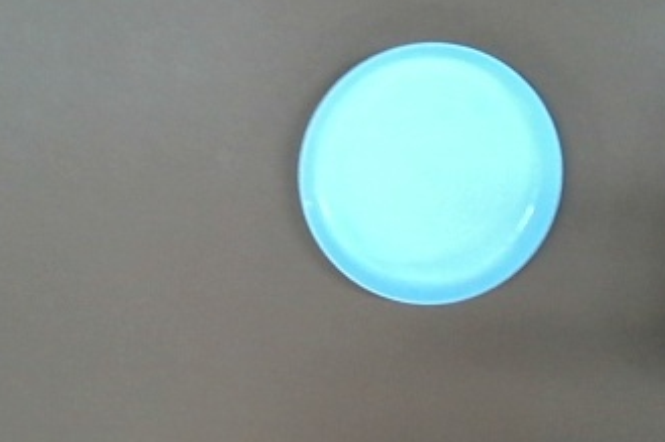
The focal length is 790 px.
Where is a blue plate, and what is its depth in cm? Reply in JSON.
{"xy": [431, 160], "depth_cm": 56.4}
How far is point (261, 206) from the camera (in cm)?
58.5
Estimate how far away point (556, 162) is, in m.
0.552
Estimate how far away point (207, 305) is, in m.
0.604
